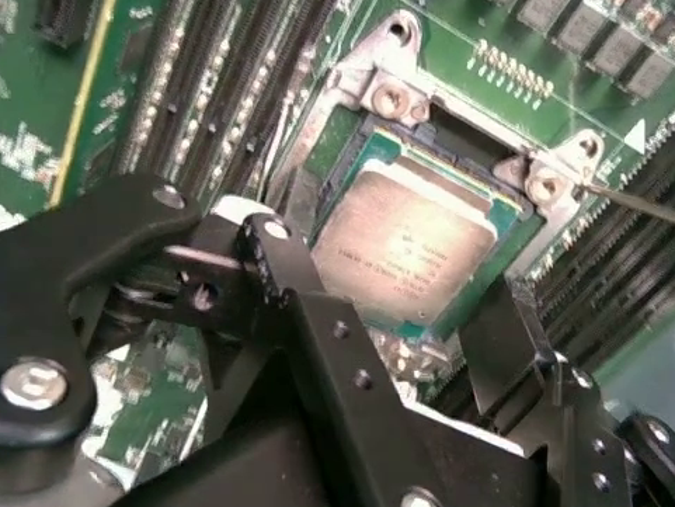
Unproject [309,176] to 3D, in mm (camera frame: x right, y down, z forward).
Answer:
(-7, -20, 147)

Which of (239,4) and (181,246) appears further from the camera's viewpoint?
(239,4)

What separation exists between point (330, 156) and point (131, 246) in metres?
0.068

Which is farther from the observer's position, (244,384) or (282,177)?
(282,177)

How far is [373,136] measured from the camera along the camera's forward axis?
0.454ft

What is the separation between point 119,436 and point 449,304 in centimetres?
13.5

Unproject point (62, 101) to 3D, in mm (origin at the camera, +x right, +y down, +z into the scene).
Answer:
(-68, -38, 142)

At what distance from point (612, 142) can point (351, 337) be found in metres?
0.096

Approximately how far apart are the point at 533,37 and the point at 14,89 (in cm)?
12.6

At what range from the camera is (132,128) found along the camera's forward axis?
0.462 feet

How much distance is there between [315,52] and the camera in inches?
5.17

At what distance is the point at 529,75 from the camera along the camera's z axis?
0.132 meters

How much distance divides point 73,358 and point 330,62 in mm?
93

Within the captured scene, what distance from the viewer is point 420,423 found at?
0.085m

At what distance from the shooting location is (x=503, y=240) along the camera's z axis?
15.3 centimetres

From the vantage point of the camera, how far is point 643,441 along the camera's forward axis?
4.05 inches

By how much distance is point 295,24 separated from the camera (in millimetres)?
128

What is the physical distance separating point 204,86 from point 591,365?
0.475ft

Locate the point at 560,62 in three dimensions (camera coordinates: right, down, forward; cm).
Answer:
(5.3, -4.5, 13.0)

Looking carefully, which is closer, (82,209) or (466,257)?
(82,209)

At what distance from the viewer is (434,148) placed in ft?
0.461

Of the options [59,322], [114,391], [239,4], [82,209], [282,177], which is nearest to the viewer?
[59,322]

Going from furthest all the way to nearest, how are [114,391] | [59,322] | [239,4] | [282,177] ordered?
1. [114,391]
2. [282,177]
3. [239,4]
4. [59,322]
